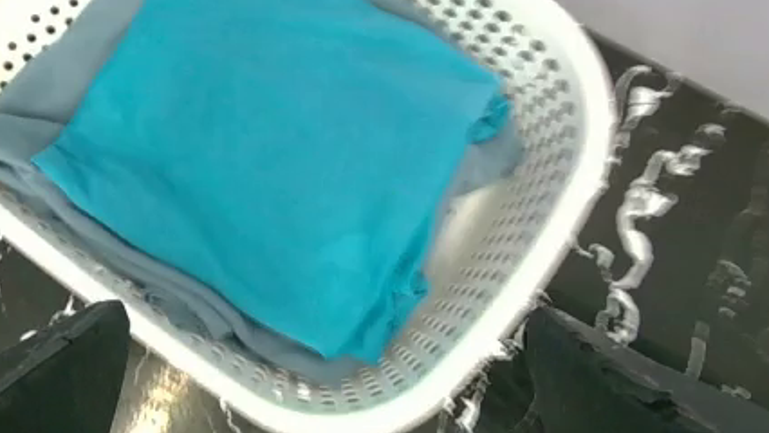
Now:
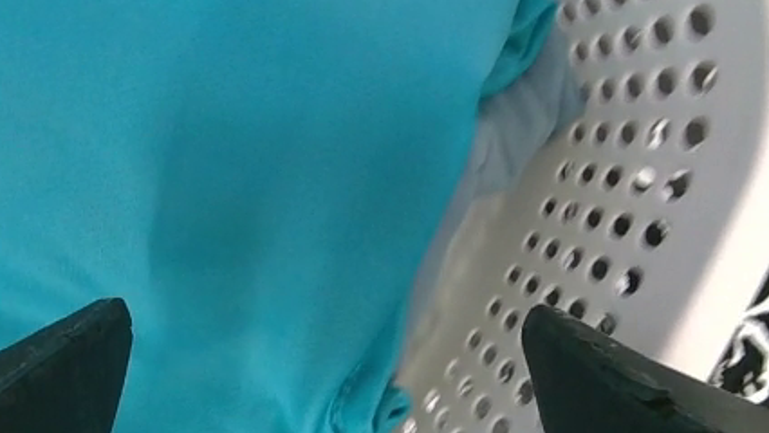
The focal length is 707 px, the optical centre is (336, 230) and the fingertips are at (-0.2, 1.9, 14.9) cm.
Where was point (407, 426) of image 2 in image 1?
[425, 317]
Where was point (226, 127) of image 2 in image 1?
[351, 141]
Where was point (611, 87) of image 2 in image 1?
[532, 145]
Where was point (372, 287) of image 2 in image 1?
[412, 217]
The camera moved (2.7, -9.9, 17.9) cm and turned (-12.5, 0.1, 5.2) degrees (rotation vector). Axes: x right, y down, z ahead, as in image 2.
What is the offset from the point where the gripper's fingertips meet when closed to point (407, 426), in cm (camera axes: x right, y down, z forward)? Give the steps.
In image 1: (425, 317)
Lens distortion: small
With the camera's turn undone = (425, 317) rotated by (12.5, -0.1, -5.2) degrees = (424, 154)
Parallax in y = 154 - 426 = -272 px
Pixels from centre = 154 - 230 = -76 px
Depth = (focal length · move down - pixels from centre · move ahead) / parallax = (707 · (-9.9) - (-76) · 17.9) / (-272) = (-6999.3 - (-1360.4)) / (-272) = -5638.9 / (-272) = 20.7 cm
Right of the camera = (x - centre x) · depth / focal length = (407 - 336) · 20.7 / 707 = 2.1 cm
Down from the camera = (y - centre y) · depth / focal length = (426 - 230) · 20.7 / 707 = 5.7 cm
From the fingertips = (right, down, depth) - fingertips = (2.1, 5.7, 20.7) - (-0.2, 1.9, 14.9) = (2.3, 3.8, 5.8) cm
Between the fingers? no
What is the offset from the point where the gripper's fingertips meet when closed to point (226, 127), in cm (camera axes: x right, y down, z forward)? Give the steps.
In image 1: (351, 141)
Lens distortion: small
With the camera's turn undone = (351, 141) rotated by (12.5, -0.1, -5.2) degrees = (335, -24)
Parallax in y = -24 - 127 = -151 px
Pixels from centre = -24 - 230 = -254 px
Depth = (focal length · move down - pixels from centre · move ahead) / parallax = (707 · (-9.9) - (-254) · 17.9) / (-151) = (-6999.3 - (-4546.6)) / (-151) = -2452.7 / (-151) = 16.2 cm
Right of the camera = (x - centre x) · depth / focal length = (226 - 336) · 16.2 / 707 = -2.5 cm
Down from the camera = (y - centre y) · depth / focal length = (127 - 230) · 16.2 / 707 = -2.4 cm
From the fingertips = (right, down, depth) - fingertips = (-2.5, -2.4, 16.2) - (-0.2, 1.9, 14.9) = (-2.3, -4.3, 1.3) cm
Between the fingers? no
